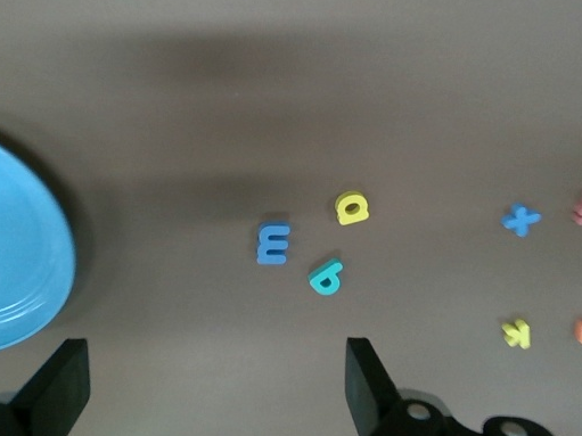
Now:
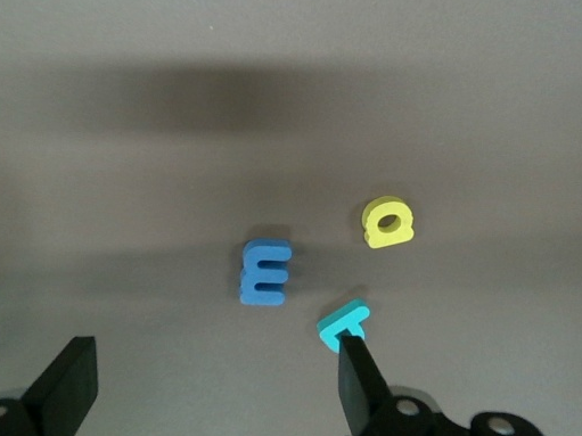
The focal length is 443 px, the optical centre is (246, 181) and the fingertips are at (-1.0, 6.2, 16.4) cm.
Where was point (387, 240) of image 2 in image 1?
[351, 219]
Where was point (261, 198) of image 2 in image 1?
[269, 195]
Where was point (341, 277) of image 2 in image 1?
[323, 244]
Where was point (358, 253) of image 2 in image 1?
[333, 228]
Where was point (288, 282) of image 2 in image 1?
[288, 249]
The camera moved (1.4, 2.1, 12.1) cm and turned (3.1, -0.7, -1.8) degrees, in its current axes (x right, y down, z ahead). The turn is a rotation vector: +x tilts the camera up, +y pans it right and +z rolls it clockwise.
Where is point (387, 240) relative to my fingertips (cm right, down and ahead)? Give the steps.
In image 1: (351, 219)
Lens distortion: small
Corrected for the turn = (351, 219) rotated by (-3.1, 0.7, 1.8) degrees = (356, 247)
Disparity in x = 356 - 387 = -31 px
Pixels from centre = 356 - 246 = 110 px
Depth = (focal length * move right - pixels from centre * move ahead) / disparity = (443 * 1.4 - 110 * 12.1) / (-31) = (620.2 - 1331) / (-31) = -710.8 / (-31) = 22.9 cm
Right of the camera = (x - centre x) * depth / focal length = (387 - 246) * 22.9 / 443 = 7.3 cm
Down from the camera = (y - centre y) * depth / focal length = (240 - 181) * 22.9 / 443 = 3.0 cm
Offset = (right, down, depth) - fingertips = (7.3, 3.0, 22.9) - (-1.0, 6.2, 16.4) = (8.3, -3.2, 6.5) cm
Between the fingers? no
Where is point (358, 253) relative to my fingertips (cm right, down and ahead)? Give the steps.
In image 1: (333, 228)
Lens distortion: small
Corrected for the turn = (333, 228) rotated by (-3.1, 0.7, 1.8) degrees = (337, 255)
Disparity in x = 337 - 358 = -21 px
Pixels from centre = 337 - 246 = 91 px
Depth = (focal length * move right - pixels from centre * move ahead) / disparity = (443 * 1.4 - 91 * 12.1) / (-21) = (620.2 - 1101.1) / (-21) = -480.9 / (-21) = 22.9 cm
Right of the camera = (x - centre x) * depth / focal length = (358 - 246) * 22.9 / 443 = 5.8 cm
Down from the camera = (y - centre y) * depth / focal length = (253 - 181) * 22.9 / 443 = 3.7 cm
Offset = (right, down, depth) - fingertips = (5.8, 3.7, 22.9) - (-1.0, 6.2, 16.4) = (6.8, -2.5, 6.5) cm
Between the fingers? no
